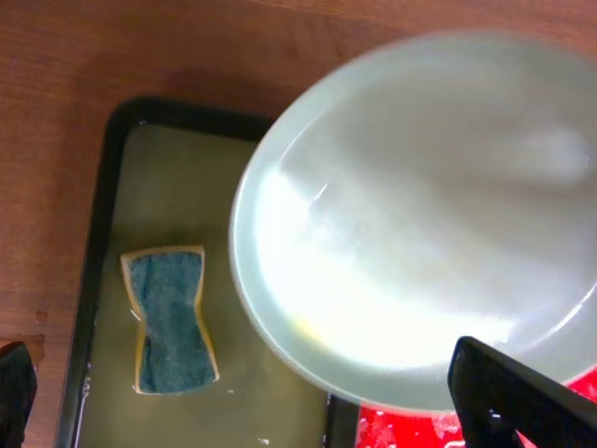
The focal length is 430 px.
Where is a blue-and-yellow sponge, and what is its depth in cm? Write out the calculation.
Position in the image: (168, 321)
Endpoints: (162, 248), (178, 393)
Apparent size = sqrt((178 - 162)^2 + (393 - 248)^2) = 146 px
True size ≈ 9.4 cm
Depth = focal length * true size / apparent size = 430 * 9.4 / 146 = 27.7 cm
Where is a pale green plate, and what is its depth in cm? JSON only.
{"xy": [439, 214], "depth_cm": 20.1}
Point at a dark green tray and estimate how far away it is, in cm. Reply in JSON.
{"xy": [108, 214], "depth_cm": 28.8}
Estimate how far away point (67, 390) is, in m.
0.258
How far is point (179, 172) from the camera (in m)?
0.304
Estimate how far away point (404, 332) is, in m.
0.212
